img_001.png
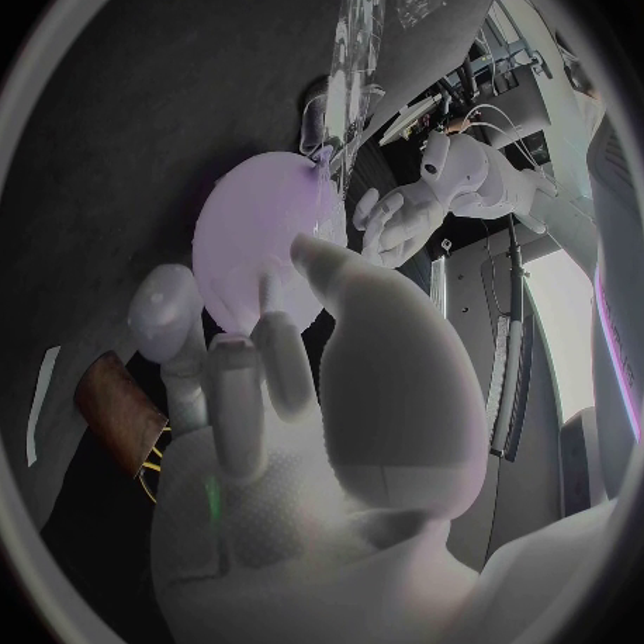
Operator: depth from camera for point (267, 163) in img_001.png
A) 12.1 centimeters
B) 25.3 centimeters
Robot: A
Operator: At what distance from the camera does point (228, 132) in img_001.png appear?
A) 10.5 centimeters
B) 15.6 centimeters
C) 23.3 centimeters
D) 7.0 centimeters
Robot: A
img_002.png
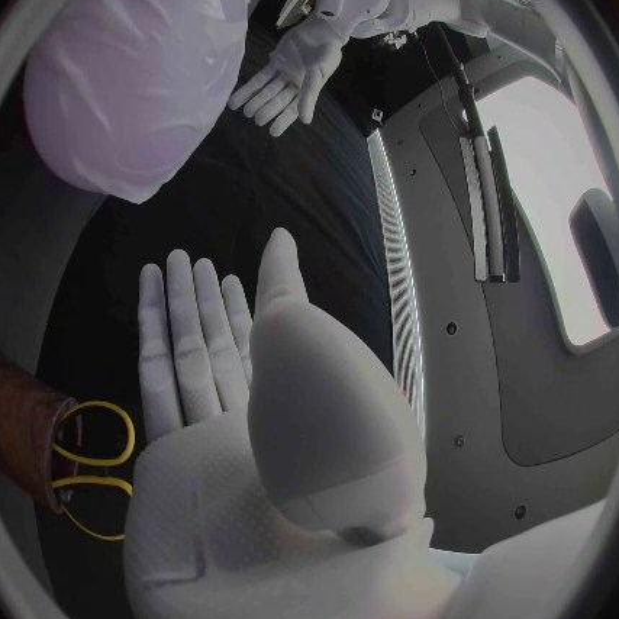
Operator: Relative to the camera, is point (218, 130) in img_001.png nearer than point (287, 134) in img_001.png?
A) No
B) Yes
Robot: B
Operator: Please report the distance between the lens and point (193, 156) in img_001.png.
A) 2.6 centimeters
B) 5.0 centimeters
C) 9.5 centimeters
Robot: C
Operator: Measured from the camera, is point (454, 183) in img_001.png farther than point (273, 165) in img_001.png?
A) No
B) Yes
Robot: B
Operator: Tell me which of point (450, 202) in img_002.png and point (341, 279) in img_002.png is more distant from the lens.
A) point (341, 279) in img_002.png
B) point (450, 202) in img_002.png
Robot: B
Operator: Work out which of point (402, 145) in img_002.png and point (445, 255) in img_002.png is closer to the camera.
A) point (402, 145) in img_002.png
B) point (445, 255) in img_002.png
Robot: B
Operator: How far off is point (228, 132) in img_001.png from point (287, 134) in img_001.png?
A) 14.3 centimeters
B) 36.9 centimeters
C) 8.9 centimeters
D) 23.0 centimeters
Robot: C
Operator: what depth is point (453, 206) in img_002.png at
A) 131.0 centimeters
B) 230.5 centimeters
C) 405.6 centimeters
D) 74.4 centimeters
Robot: A
